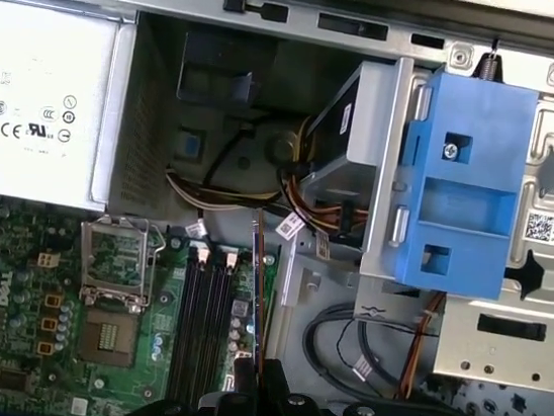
The length of the blue drive bracket at (458,181) is about 3.2 in.
The camera's distance to the motherboard at (76,319) comes out to 12.0 in.
The blue drive bracket at (458,181) is approximately 1.8 in in width.
The blue drive bracket at (458,181) is at a depth of 6.0 in.
